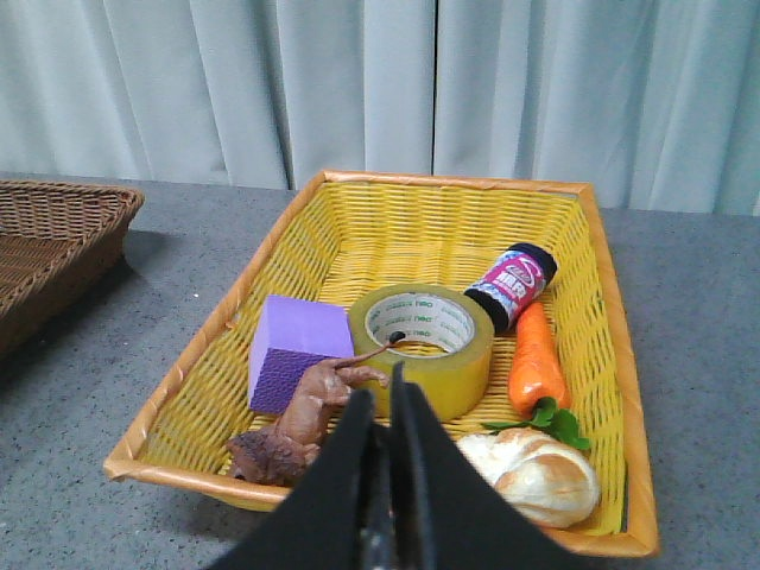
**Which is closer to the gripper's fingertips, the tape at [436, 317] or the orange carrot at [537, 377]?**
The orange carrot

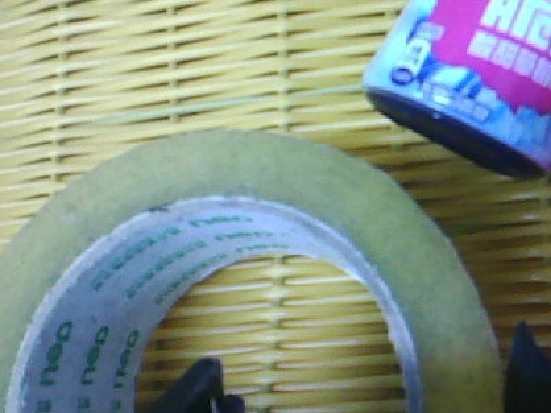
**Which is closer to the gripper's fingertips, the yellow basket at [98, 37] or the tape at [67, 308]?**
The tape

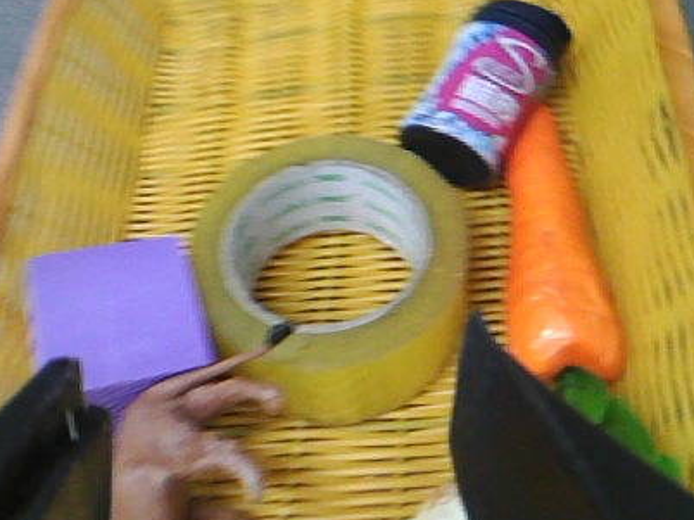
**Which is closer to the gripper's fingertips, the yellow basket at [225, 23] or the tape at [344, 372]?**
The tape

